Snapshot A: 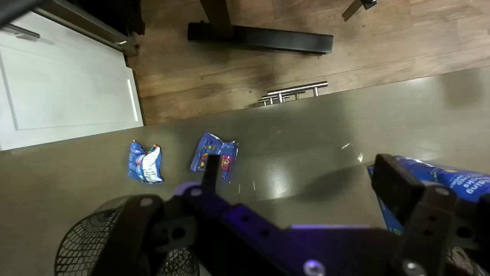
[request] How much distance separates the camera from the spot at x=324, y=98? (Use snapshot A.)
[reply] The distance from the camera to the spot at x=324, y=98 is 46.1 cm.
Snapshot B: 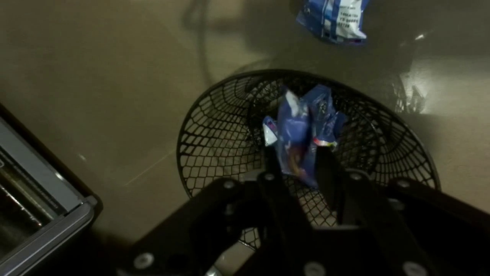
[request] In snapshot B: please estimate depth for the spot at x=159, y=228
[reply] The spot at x=159, y=228 lies at roughly 9.4 cm from the camera.
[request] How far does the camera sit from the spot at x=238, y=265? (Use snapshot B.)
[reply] The estimated depth of the spot at x=238, y=265 from the camera is 44.5 cm.
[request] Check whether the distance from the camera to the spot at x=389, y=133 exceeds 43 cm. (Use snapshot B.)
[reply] No
